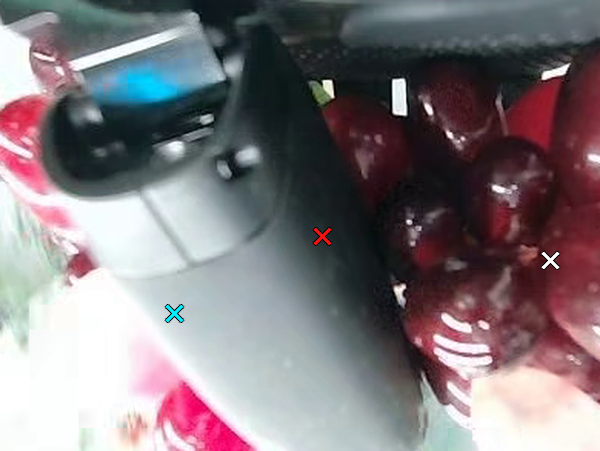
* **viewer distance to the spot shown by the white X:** 72 millimetres
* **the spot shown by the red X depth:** 67 millimetres
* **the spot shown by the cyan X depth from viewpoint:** 68 millimetres
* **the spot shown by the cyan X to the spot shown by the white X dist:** 59 millimetres
